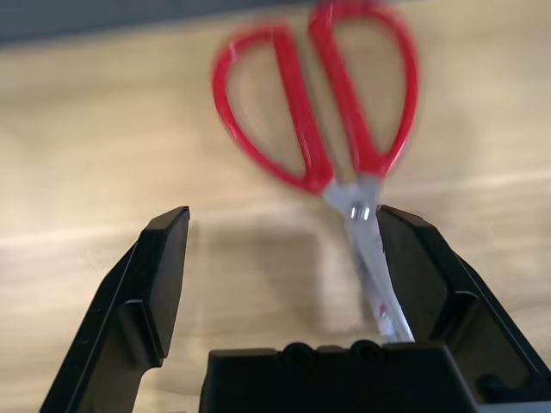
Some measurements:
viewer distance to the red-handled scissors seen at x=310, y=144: 15.4 centimeters.
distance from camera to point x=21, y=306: 16.1 centimeters.
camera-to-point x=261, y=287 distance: 15.6 centimeters.
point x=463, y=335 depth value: 8.3 centimeters.
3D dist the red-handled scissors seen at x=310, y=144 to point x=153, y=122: 7.8 centimeters.
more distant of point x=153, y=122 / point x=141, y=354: Point x=153, y=122.
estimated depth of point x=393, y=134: 16.2 centimeters.
